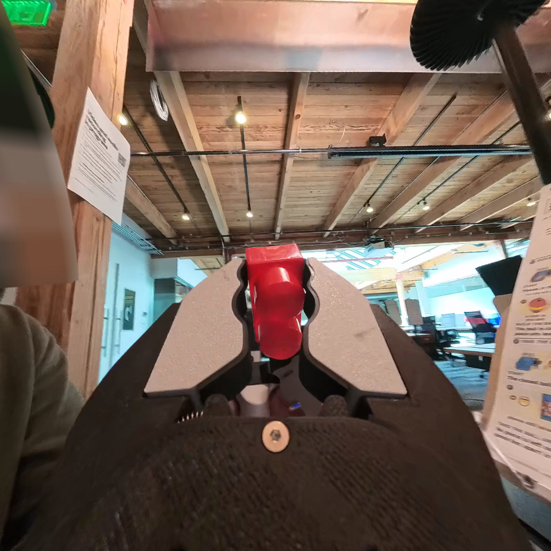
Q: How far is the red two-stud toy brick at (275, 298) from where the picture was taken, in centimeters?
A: Around 12 centimeters.
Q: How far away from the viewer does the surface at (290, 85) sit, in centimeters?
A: 244 centimeters from the camera.
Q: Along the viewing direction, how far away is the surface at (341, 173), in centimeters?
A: 392 centimeters or so.
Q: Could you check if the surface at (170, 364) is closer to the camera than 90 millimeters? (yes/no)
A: yes
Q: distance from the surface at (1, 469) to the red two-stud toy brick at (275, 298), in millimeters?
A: Approximately 396 millimeters.
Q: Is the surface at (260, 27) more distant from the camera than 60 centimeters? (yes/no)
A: yes
